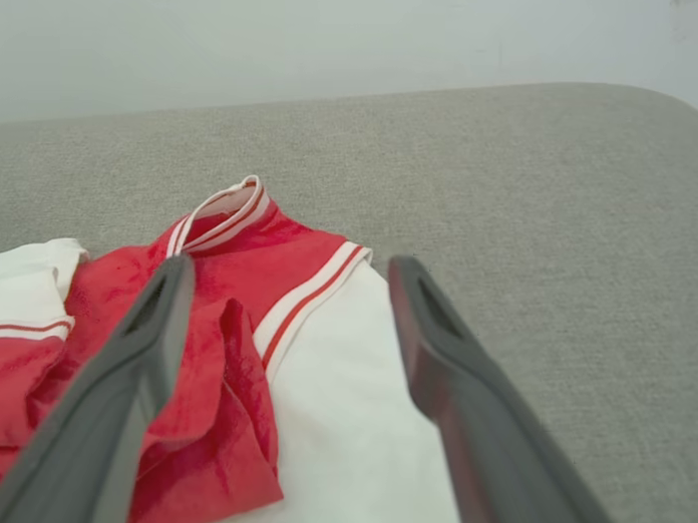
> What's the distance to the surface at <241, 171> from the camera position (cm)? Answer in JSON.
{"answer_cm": 32.8}
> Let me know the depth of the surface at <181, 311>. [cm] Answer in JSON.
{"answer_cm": 9.2}
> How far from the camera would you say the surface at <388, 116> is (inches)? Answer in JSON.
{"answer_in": 15.7}
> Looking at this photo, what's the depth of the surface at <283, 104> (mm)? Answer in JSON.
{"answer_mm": 422}
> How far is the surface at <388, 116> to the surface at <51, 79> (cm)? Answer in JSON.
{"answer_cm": 41.6}
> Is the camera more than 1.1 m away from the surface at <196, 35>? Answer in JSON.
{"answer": false}
